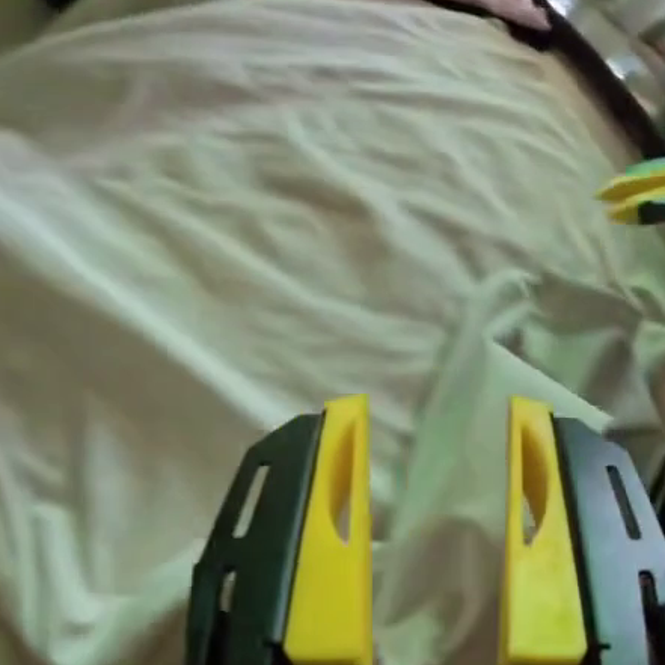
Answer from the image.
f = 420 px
<question>How far away from the viewer does the spot at 561,614 sit in inches? Tell me briefly.</question>
<answer>That's 2 in.</answer>
<question>What's the distance between the spot at 101,631 and the spot at 457,27 in inches? Tell me briefly.</question>
<answer>Around 29 in.</answer>
<question>Could you check if the spot at 457,27 is closer to the camera than 10 in? Answer yes or no.</question>
<answer>No</answer>
<question>Is the distance from the camera to the spot at 101,631 smaller than the distance from the camera to the spot at 478,64? Answer yes or no.</question>
<answer>Yes</answer>
